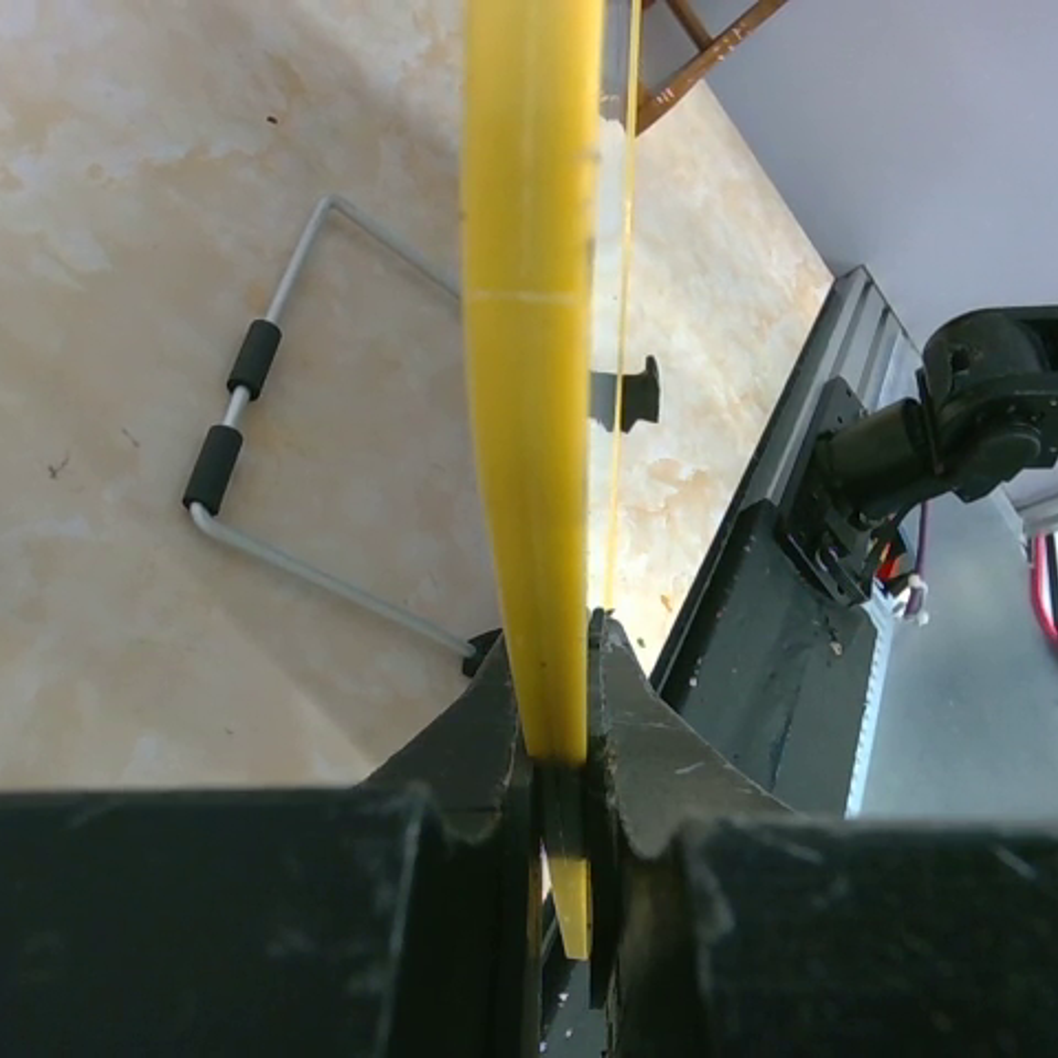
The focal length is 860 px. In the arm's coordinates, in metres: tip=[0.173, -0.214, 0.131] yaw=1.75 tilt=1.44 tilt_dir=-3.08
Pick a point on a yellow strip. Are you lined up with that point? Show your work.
Yellow strip: pixel (530, 49)
Where the gripper would land if lowered vertically: (263, 772)
Error right in the picture ≈ -0.073 m, after correcting for the viewing angle (in raw pixels, the point is right of the landing spot)
Error up in the picture ≈ -0.007 m, after correcting for the viewing angle (in raw pixels, the point is above the landing spot)
Picture right, in the arm's axes = (cos(yaw), sin(yaw)) = (cos(1.75), sin(1.75)) = (-0.178, 0.984)
Picture up, in the arm's axes = (-sin(yaw), cos(yaw)) = (-0.984, -0.178)
Move = error right × picture right + error up × picture up = -0.073 × (-0.178, 0.984) + (-0.007) × (-0.984, -0.178) = (0.020, -0.071) m
Target = tip + move = (0.173, -0.214) + (0.020, -0.071) = (0.193, -0.285) m
Length of the move = √(0.020² + (-0.071)²) = 0.074 m
Lined up (within 0.02 m)? 0.074 ≥ 0.02, so no
